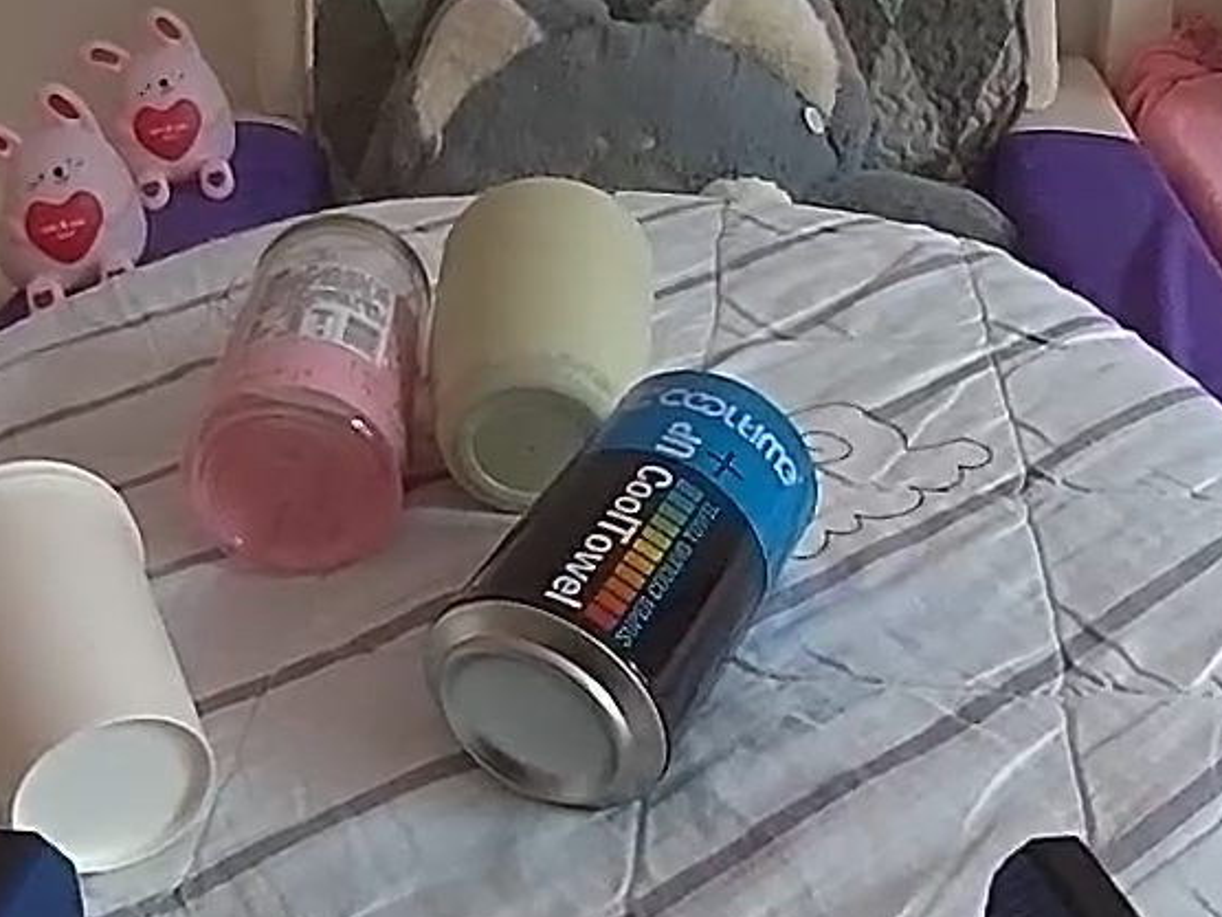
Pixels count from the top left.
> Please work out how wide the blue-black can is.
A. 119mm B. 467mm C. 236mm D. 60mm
D
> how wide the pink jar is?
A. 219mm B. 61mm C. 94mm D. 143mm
B
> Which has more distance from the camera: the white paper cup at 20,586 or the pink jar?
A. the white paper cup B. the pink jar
B
